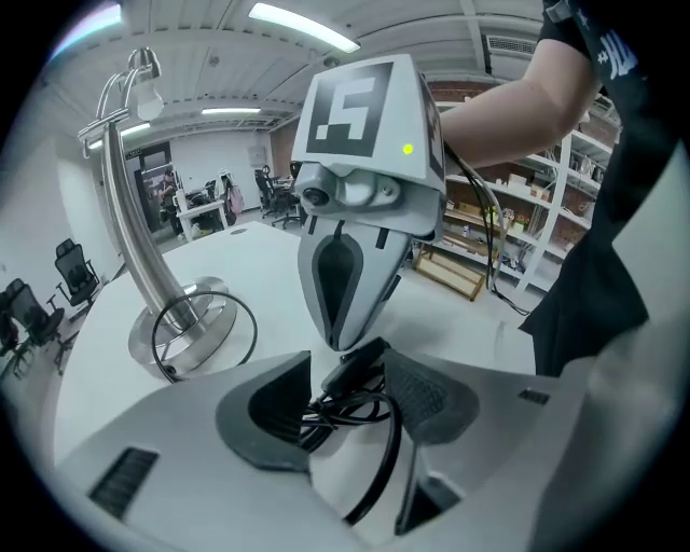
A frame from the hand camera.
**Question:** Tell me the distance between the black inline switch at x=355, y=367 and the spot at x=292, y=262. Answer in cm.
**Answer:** 23.2

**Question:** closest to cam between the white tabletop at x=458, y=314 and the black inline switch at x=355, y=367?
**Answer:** black inline switch

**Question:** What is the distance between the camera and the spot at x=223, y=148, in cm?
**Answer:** 304.2

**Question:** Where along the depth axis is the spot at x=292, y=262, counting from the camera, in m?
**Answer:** 0.296

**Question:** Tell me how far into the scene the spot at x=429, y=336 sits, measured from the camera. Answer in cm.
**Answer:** 16.2

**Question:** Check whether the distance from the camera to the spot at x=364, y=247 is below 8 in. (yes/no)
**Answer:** yes

